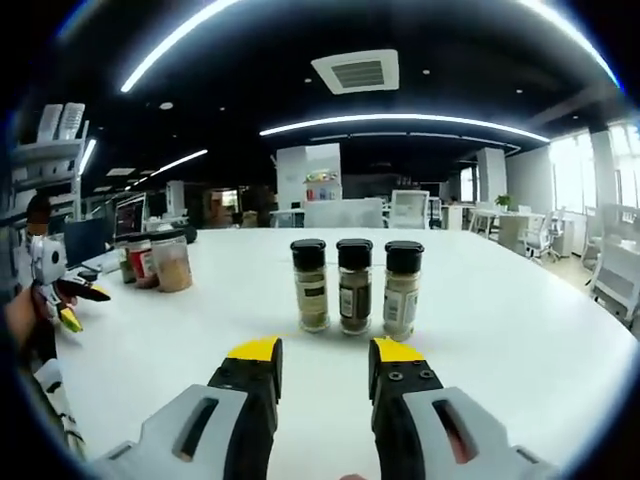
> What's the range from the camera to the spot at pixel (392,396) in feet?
About 0.2ft
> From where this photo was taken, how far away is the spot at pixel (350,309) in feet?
About 0.7ft
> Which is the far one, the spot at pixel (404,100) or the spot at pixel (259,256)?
The spot at pixel (404,100)
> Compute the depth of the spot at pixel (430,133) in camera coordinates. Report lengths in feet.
About 13.9ft
